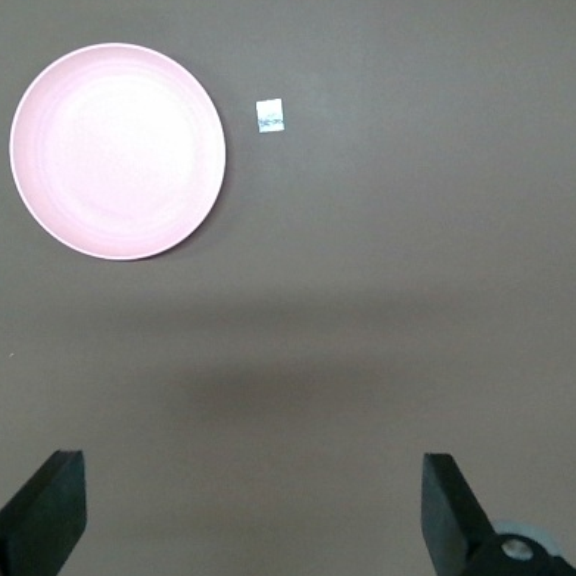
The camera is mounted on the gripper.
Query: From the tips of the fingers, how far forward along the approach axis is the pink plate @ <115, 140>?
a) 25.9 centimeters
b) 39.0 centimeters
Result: b
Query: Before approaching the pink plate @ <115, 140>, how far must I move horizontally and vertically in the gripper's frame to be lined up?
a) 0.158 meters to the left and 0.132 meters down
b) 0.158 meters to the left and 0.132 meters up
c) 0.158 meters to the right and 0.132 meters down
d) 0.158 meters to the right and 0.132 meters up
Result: b
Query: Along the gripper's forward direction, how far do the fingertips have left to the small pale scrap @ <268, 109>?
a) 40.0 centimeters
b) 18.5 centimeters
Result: a
